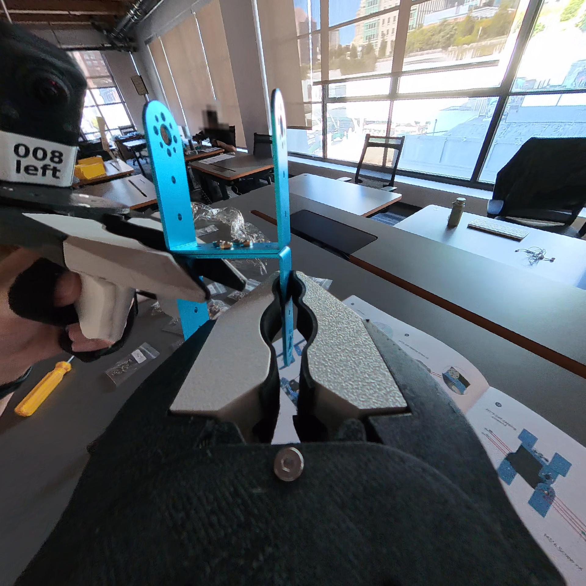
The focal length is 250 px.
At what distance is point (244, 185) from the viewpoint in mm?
2882

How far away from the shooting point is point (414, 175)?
3.310 metres

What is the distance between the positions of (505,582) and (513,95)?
11.886 ft

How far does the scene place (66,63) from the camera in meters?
0.142

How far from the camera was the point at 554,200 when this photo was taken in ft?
5.948

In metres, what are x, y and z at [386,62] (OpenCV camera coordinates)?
(1.143, -2.831, 3.015)

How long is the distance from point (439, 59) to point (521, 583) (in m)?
3.941

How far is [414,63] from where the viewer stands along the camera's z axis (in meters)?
2.808

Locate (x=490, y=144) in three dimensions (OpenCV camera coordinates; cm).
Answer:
(210.8, -158.1, 261.8)

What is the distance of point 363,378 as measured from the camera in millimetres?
72

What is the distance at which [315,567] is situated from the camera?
3.8 centimetres

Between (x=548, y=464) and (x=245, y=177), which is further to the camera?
(x=245, y=177)

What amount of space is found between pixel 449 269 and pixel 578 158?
2.257 meters

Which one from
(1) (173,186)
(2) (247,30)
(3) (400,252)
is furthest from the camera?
(2) (247,30)

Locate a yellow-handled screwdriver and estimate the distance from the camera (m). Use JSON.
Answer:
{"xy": [41, 390], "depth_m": 0.308}

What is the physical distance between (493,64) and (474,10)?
1.654ft

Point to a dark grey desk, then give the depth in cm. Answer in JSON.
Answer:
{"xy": [444, 285], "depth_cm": 40.4}

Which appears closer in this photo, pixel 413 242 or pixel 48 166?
pixel 48 166

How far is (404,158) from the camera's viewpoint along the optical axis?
3387 mm
